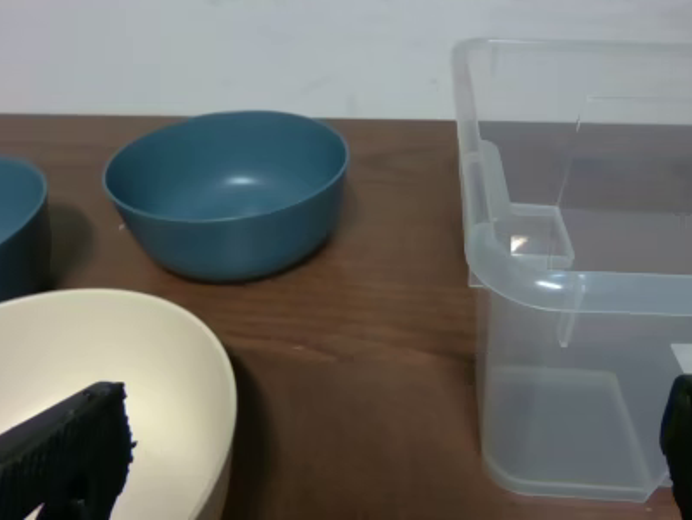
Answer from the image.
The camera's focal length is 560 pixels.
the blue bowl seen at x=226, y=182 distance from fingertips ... 400 mm
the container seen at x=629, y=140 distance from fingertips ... 370 mm
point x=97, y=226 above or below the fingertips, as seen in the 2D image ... above
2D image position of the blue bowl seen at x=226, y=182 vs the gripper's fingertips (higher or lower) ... higher
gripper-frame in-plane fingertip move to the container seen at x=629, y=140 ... 178 mm to the right, then 62 mm down
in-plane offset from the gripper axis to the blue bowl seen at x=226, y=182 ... 133 mm to the left, then 113 mm down
